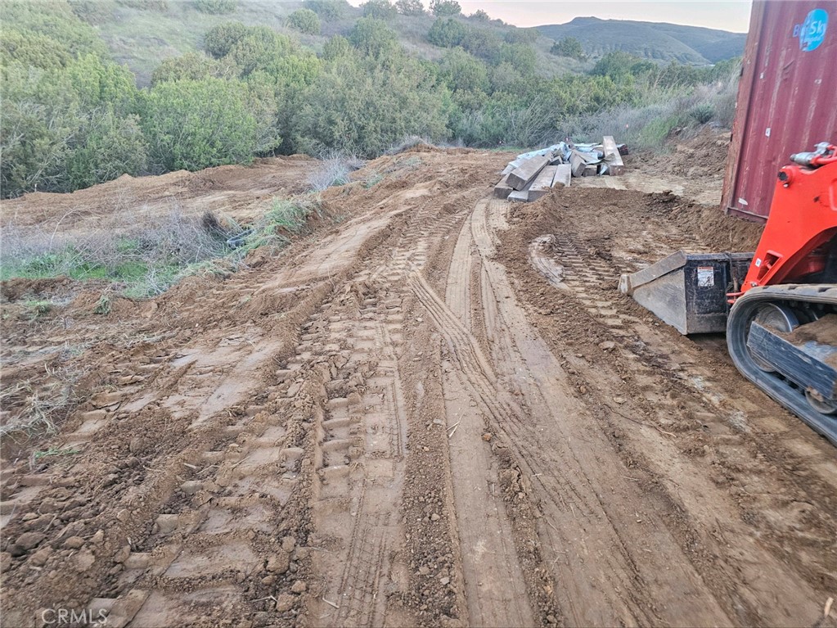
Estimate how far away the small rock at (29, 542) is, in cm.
236.7
